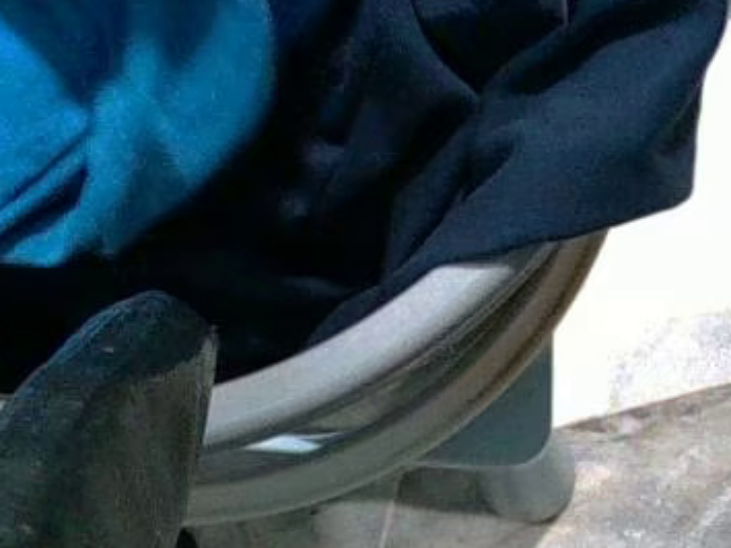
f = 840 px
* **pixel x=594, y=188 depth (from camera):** 19cm
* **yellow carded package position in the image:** not visible
